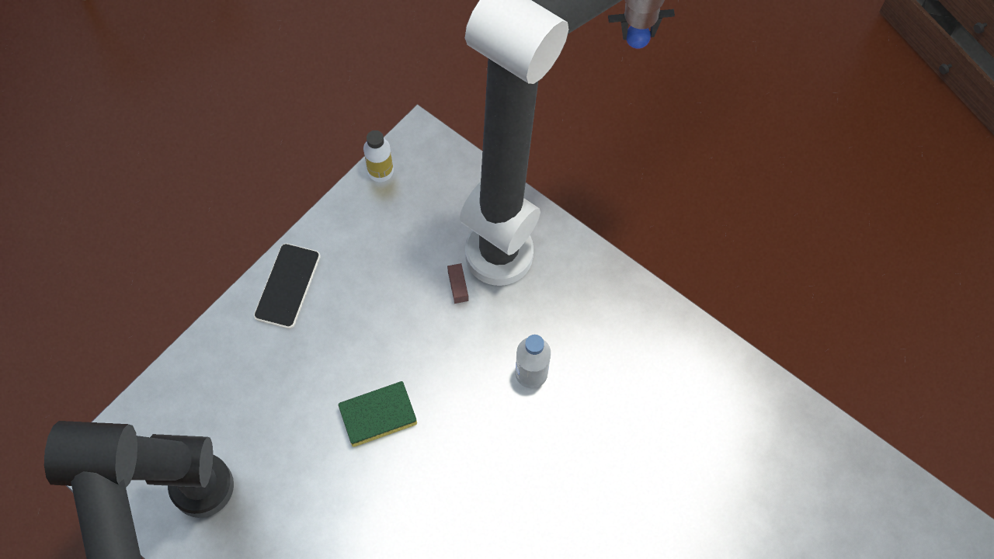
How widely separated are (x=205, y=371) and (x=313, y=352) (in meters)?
0.18

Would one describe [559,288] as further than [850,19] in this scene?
No

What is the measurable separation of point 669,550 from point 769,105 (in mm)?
1529

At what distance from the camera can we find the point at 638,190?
284.2cm

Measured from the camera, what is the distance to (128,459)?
133.0cm

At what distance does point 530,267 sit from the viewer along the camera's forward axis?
1.99m

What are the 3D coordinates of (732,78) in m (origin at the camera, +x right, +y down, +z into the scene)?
(0.628, -0.535, 2.988)

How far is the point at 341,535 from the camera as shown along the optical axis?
70.68 inches

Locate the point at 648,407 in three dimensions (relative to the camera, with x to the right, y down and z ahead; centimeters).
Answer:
(25.6, 21.6, 188.9)

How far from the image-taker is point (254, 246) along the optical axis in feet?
9.08

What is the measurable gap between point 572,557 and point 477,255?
540 millimetres

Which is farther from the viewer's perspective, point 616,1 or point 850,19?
point 850,19

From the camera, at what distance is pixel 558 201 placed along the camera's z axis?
282.7 centimetres

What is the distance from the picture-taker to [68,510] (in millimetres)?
2488

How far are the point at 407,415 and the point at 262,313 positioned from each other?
1.053 feet

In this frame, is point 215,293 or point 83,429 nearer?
point 83,429

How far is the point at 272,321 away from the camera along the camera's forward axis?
1941mm
